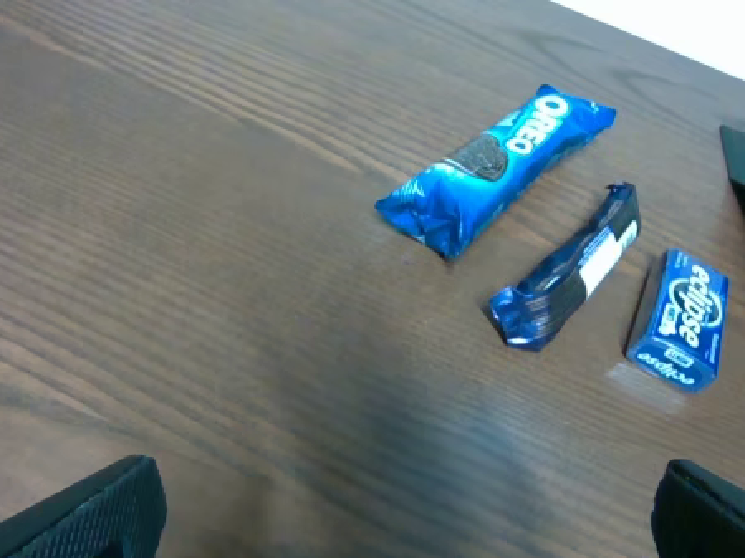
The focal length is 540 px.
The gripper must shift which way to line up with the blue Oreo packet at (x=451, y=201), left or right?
Looks like right.
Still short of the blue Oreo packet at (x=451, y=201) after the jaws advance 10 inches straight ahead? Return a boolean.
false
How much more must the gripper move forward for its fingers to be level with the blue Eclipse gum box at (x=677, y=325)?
Roughly 6.5 inches ahead of the tips.
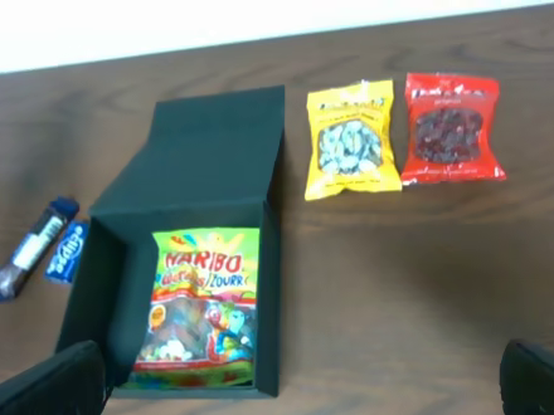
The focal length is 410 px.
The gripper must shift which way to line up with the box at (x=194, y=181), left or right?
Looks like left.
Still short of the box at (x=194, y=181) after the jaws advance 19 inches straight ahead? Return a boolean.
false
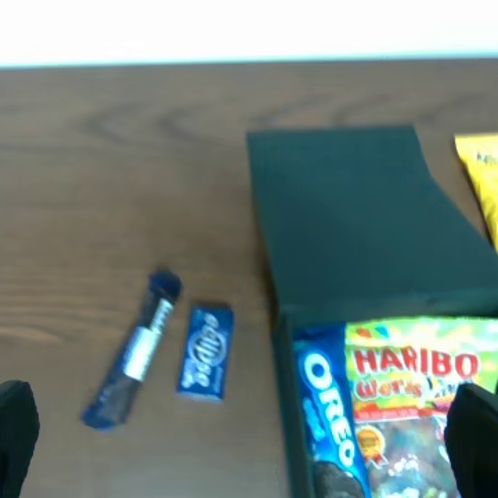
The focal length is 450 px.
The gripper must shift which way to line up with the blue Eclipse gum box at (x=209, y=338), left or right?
Looks like left.
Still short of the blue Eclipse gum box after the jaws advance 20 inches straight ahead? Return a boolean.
false
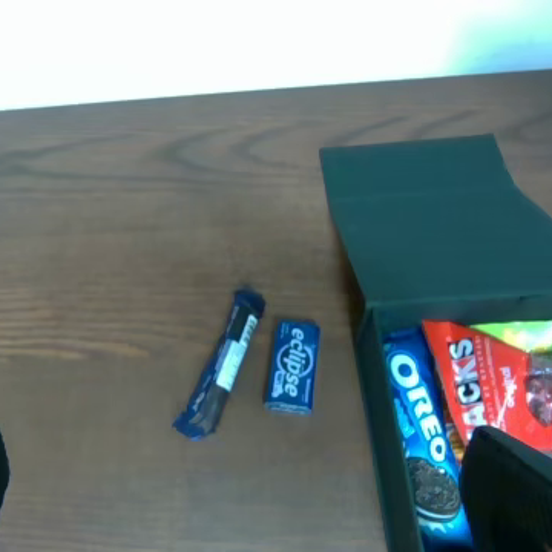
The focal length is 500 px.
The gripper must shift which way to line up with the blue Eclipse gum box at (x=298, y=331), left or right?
Looks like right.
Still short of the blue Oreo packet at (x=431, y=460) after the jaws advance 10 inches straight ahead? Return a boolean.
false
